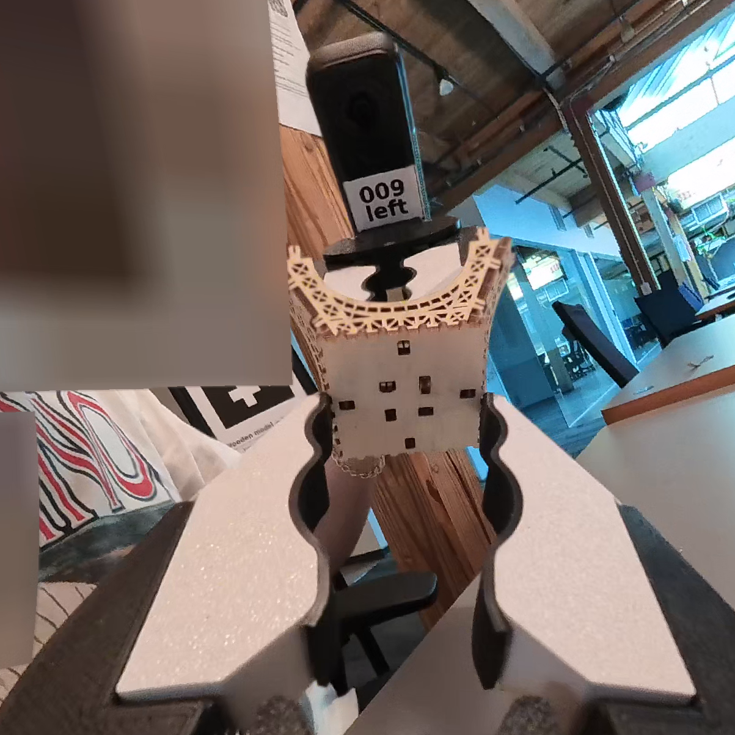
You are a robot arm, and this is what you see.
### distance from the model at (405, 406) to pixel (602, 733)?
10.2 cm

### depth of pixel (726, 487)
32.6 cm

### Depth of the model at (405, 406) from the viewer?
14.8 cm

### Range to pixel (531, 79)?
488.5 cm

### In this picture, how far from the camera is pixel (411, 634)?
172.5 cm

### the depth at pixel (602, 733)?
5.2 cm

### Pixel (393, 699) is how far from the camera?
24.3 cm

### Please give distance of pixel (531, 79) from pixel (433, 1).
155.3 cm

